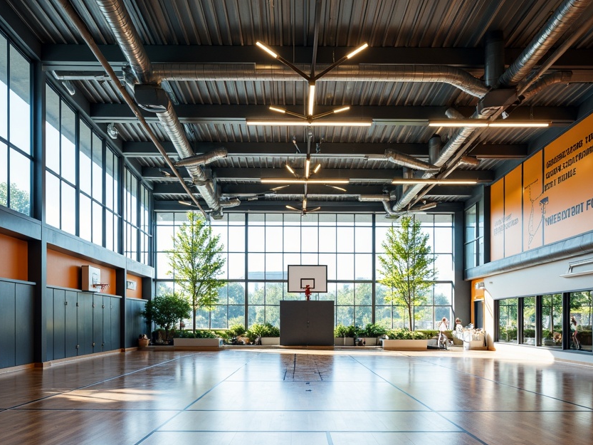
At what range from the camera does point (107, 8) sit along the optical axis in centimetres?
959

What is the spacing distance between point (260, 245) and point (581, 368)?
18.6 m

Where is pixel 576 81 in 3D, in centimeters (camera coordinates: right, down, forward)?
(711, -358, 1401)

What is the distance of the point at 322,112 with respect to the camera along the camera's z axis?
16.5m

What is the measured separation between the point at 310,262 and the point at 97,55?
20533 mm

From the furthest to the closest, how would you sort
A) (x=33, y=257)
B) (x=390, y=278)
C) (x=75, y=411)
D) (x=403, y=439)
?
(x=390, y=278)
(x=33, y=257)
(x=75, y=411)
(x=403, y=439)

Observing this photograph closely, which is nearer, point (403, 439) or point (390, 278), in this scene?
point (403, 439)

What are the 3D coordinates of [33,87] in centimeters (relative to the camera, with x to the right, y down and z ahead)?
(-683, -348, 1427)

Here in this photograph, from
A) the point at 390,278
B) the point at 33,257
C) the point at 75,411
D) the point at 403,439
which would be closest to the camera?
the point at 403,439

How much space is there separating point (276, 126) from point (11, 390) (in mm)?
11681

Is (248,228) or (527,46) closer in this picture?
(527,46)

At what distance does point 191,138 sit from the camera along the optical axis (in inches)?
778

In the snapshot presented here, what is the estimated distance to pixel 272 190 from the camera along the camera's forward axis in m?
21.7

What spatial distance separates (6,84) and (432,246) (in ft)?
75.3

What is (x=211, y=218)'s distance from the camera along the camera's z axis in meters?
30.4

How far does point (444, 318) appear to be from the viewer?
27.0 metres

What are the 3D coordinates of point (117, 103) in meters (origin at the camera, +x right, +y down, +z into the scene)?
(-5.79, -3.84, 17.82)

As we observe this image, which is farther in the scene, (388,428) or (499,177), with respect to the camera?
(499,177)

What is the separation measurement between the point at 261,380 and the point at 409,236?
18.1 m

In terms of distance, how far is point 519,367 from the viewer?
15577 millimetres

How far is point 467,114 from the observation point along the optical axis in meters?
16.6

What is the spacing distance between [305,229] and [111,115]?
15.4 meters

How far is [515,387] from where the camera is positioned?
1072 cm
